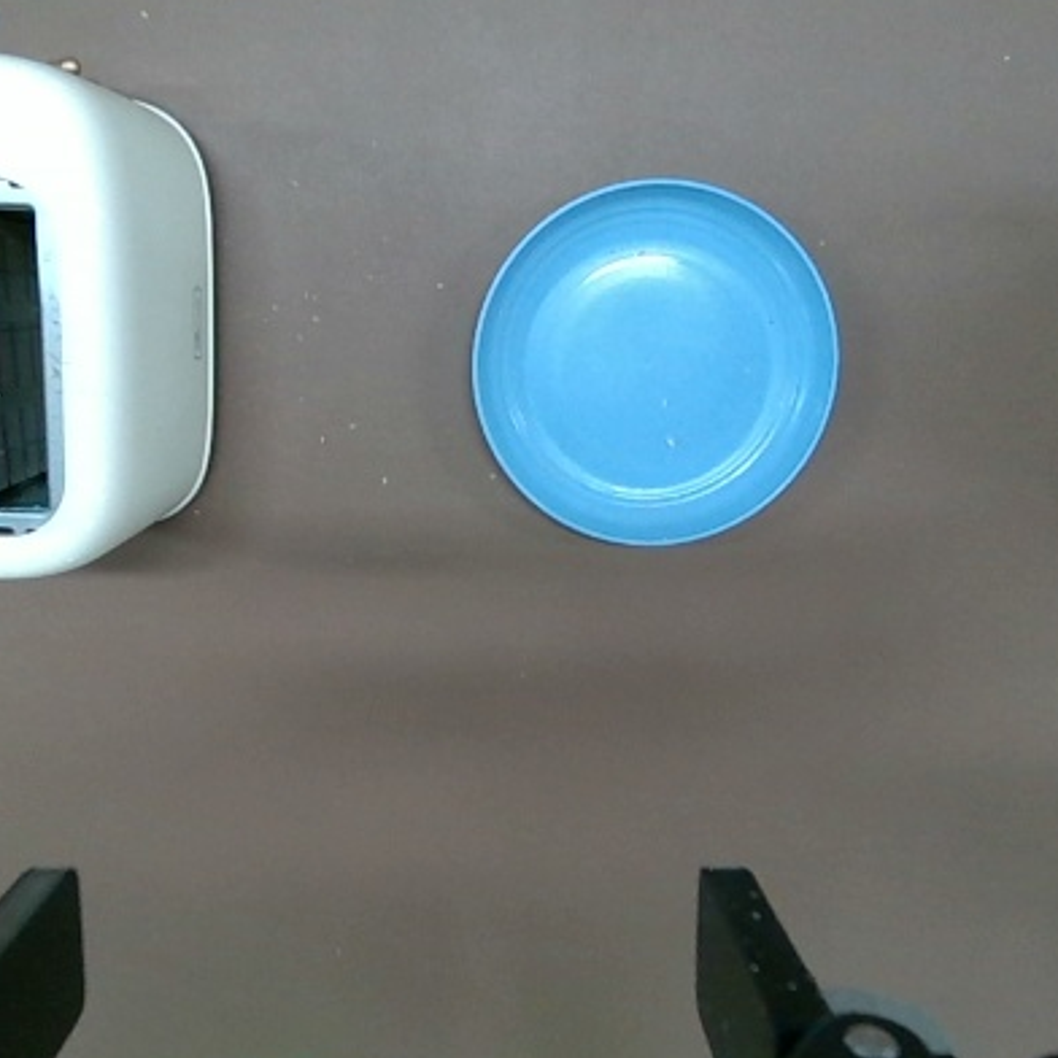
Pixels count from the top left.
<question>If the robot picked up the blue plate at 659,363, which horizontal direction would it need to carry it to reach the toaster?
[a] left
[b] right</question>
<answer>[a] left</answer>
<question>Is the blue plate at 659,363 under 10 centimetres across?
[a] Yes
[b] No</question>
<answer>[b] No</answer>
